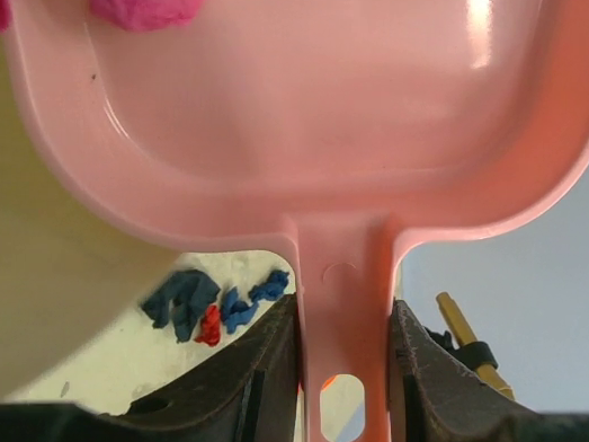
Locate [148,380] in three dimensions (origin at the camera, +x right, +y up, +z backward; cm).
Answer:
(-2.4, -2.6, -8.5)

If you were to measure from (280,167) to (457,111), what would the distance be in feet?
0.180

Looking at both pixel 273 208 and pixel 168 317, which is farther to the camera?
pixel 168 317

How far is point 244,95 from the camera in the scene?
0.458ft

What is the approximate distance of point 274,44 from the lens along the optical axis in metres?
0.135

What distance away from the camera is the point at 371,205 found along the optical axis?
132 millimetres

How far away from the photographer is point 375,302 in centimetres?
12.8

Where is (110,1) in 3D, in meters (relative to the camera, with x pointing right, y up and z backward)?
(-0.044, 0.054, -0.127)

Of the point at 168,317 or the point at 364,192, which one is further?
the point at 168,317

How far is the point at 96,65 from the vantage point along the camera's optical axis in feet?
0.447

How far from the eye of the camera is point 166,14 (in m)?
0.130

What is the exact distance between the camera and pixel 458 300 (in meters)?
0.964

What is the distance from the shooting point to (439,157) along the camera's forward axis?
5.53 inches

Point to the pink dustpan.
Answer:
(336, 94)

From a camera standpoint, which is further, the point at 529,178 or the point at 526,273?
the point at 526,273

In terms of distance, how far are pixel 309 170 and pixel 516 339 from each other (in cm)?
92.6

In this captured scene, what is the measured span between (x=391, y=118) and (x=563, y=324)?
83.8cm
